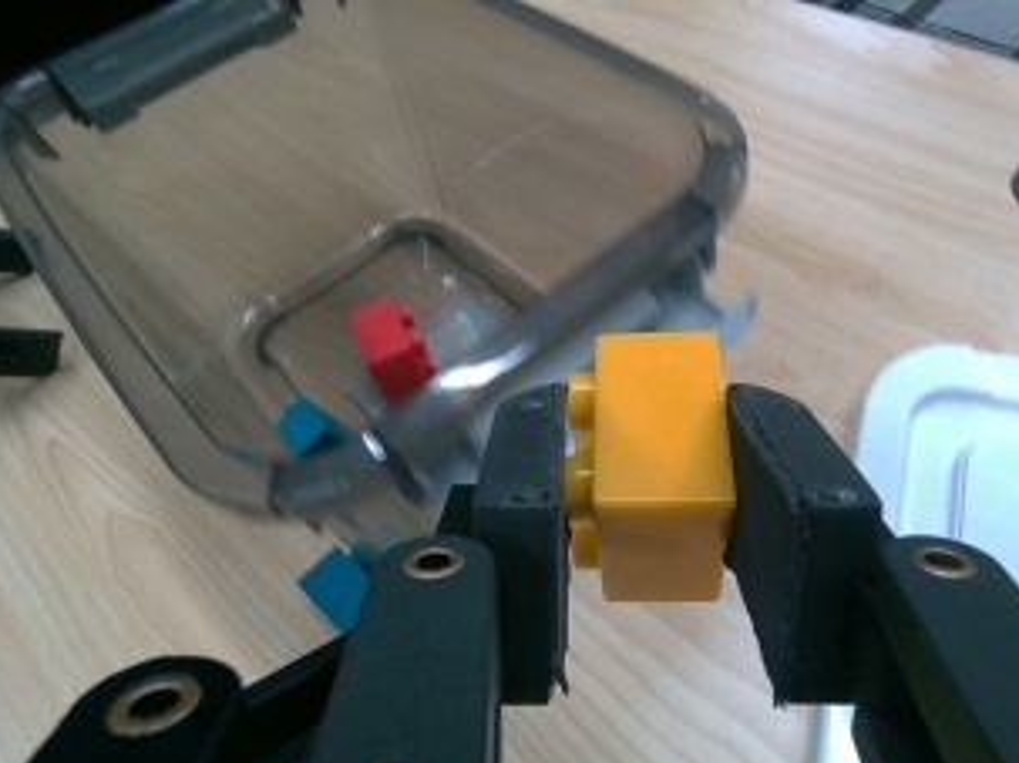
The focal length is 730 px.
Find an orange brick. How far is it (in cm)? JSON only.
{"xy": [654, 462], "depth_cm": 9.0}
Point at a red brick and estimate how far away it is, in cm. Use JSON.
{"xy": [391, 347], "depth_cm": 28.9}
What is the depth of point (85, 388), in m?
0.346
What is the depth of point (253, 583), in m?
0.278
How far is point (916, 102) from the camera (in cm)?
38.6
